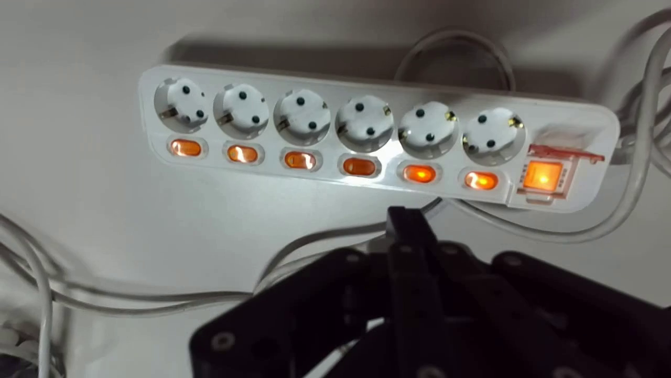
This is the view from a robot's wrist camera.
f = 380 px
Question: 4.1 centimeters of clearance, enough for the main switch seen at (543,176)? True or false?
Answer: True

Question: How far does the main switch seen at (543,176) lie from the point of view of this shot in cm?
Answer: 26.0 centimeters

